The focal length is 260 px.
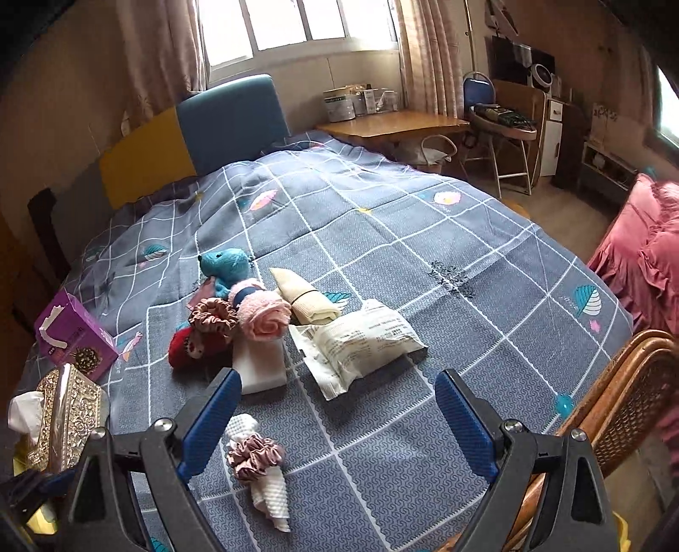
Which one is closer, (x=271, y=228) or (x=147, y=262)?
(x=271, y=228)

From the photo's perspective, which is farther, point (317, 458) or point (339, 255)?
point (339, 255)

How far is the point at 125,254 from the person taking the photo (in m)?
0.525

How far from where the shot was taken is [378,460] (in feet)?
0.625

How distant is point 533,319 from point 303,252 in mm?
342

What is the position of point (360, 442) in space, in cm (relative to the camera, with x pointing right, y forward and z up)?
(2.0, 20.5, -12.9)

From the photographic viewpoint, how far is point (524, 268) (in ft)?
0.995

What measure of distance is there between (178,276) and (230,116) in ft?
2.311

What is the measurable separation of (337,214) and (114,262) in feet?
1.995

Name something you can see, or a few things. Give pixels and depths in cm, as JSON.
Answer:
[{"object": "scrunchie", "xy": [255, 457], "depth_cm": 16.6}, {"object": "teal toy", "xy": [225, 264], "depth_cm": 33.0}, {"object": "pink towel roll", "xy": [264, 316], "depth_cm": 25.2}]

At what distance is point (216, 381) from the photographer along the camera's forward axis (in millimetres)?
96

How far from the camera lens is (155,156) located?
687mm

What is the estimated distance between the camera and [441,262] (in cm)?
34.1

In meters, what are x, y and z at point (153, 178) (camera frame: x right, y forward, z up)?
(-0.684, 0.719, 0.442)

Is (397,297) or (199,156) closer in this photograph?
(397,297)

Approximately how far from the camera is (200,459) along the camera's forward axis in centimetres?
6.5

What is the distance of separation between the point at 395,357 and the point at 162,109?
4.084ft

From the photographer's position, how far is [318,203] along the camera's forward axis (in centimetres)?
47.5
